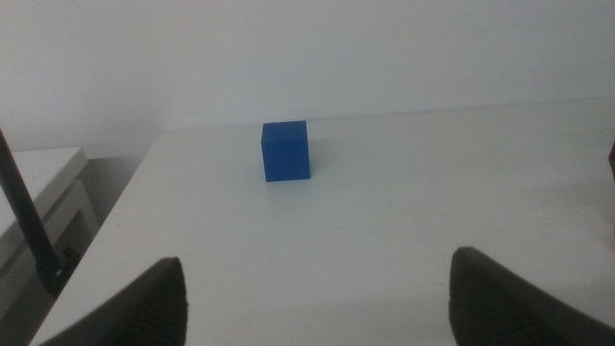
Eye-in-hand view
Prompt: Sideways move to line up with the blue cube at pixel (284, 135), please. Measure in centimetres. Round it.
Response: left: 3 cm

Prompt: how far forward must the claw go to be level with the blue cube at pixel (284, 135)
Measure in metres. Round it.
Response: ~0.36 m

